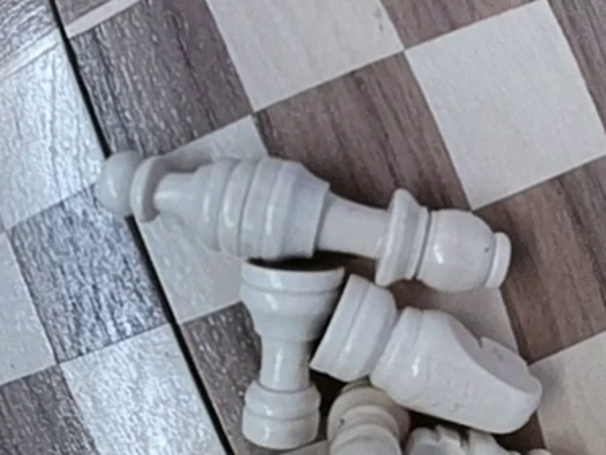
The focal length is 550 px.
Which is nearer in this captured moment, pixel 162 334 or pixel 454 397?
pixel 454 397

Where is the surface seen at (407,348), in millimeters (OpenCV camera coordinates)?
(16, 18, 82)

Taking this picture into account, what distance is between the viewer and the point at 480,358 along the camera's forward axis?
8.2 centimetres

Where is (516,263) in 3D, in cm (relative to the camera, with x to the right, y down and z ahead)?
(3.8, 0.6, 9.4)

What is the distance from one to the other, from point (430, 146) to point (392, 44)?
0.063 feet

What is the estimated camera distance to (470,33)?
9.3 centimetres

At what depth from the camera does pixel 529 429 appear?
0.312ft

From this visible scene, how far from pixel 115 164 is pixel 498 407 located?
7.4cm

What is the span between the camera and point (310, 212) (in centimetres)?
8.3

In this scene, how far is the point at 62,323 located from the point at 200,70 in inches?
2.28

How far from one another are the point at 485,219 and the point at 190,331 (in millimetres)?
58

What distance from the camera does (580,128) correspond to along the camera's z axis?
0.300ft

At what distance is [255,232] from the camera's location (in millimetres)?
84

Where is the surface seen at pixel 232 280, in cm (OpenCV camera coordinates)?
(-1.3, 1.0, 9.9)

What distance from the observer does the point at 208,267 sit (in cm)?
9.9

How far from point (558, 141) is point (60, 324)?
0.338ft

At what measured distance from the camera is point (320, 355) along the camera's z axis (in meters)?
0.08

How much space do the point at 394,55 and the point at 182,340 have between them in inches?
2.58

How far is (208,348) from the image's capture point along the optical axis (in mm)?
100
